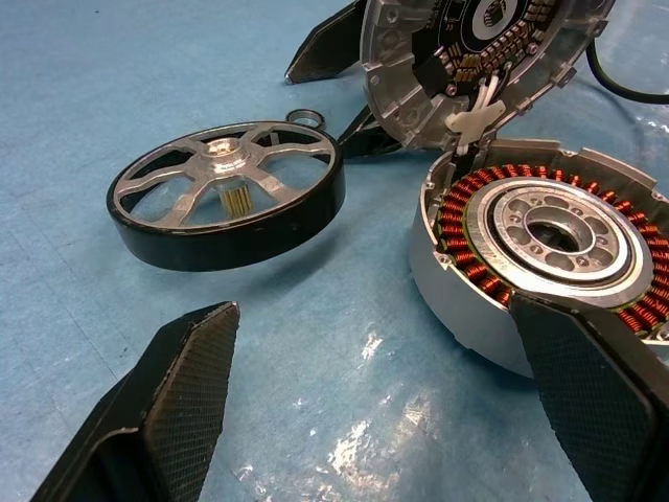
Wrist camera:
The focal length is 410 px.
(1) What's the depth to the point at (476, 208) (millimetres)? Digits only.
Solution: 142
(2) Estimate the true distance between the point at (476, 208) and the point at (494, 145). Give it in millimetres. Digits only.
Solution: 33
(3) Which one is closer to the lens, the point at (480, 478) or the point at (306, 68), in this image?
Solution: point at (480, 478)
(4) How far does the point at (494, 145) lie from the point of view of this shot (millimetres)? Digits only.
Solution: 157
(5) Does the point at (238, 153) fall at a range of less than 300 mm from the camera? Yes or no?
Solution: Yes.
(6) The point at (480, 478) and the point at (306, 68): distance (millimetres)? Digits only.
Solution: 211
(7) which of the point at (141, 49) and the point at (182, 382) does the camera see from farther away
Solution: point at (141, 49)
